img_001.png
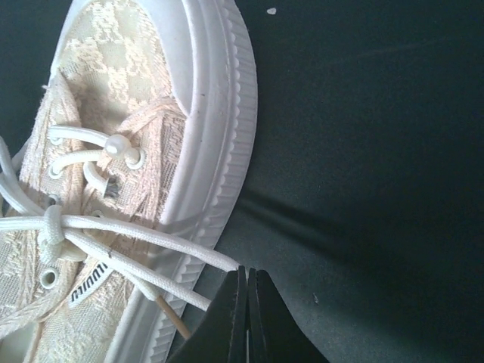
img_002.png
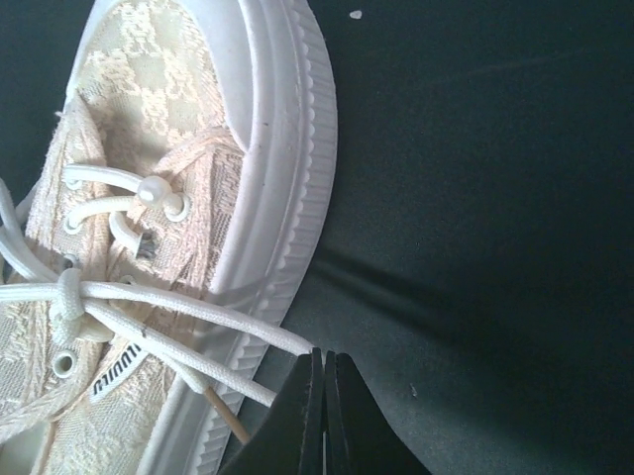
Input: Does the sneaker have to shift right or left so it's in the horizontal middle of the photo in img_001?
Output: right
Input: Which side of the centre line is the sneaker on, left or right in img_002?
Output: left
